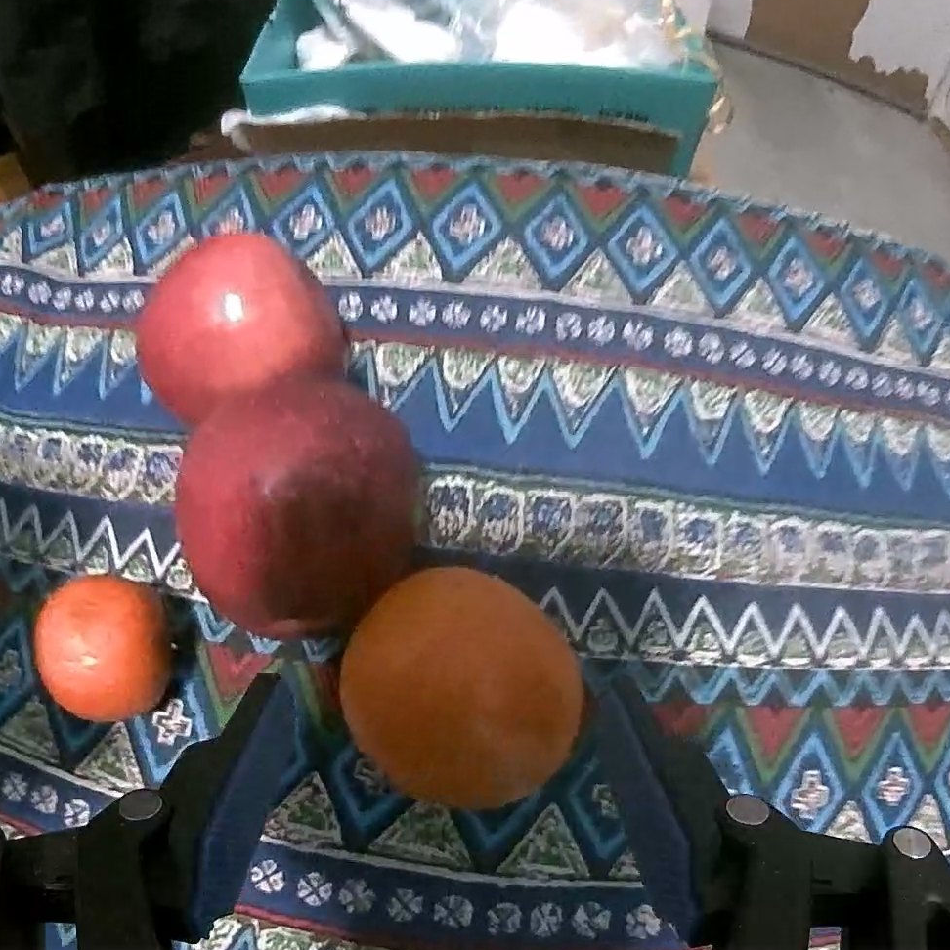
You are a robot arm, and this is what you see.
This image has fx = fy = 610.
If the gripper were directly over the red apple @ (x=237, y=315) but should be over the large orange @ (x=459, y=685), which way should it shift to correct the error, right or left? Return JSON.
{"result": "right"}
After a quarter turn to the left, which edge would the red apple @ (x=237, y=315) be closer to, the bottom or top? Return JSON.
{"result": "bottom"}
